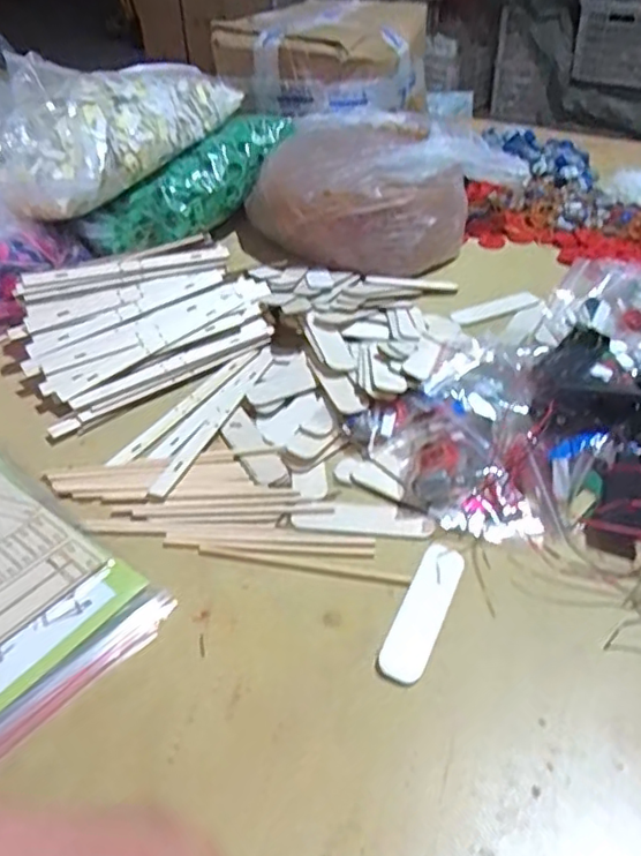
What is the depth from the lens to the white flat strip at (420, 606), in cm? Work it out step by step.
Opposite edges: (452, 549), (392, 682)
True span across the line of sight ≈ 9.5 cm
Span in pixels = √((452 − 392)² + (682 − 549)²) = 146 px
Focal length ≈ 680 px
Distance from the camera = focal length × true span ÷ span in pixels = 680 × 9.5 ÷ 146 = 44.2 cm
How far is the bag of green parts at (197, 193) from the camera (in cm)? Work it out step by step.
Opposite edges: (94, 253), (292, 122)
True span across the line of sight ≈ 28.0 cm
Span in pixels = √((292 − 94)² + (253 − 122)²) = 237 px
Distance from the camera = focal length × true span ÷ span in pixels = 680 × 28.0 ÷ 237 = 80.3 cm
